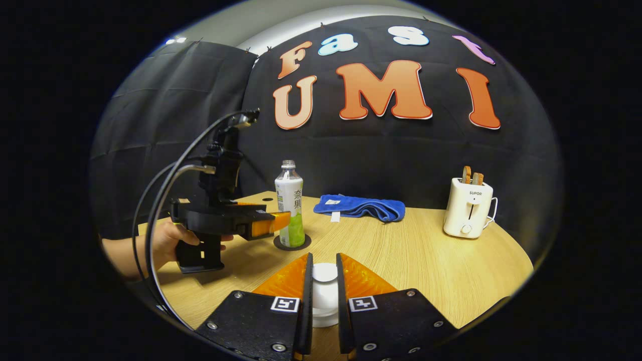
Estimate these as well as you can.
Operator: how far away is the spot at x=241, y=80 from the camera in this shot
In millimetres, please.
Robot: It's roughly 842 mm from the lens.
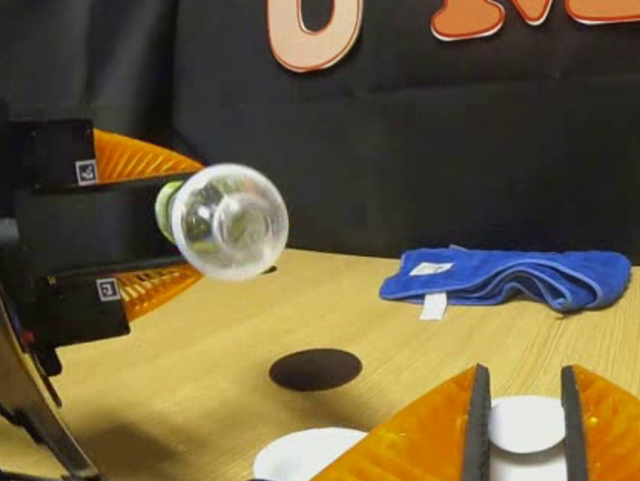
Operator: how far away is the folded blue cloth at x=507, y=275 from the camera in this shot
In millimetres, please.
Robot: It's roughly 562 mm from the lens.
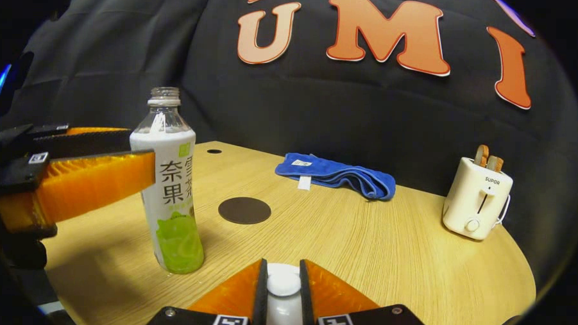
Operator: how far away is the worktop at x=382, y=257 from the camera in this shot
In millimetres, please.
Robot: It's roughly 239 mm from the lens.
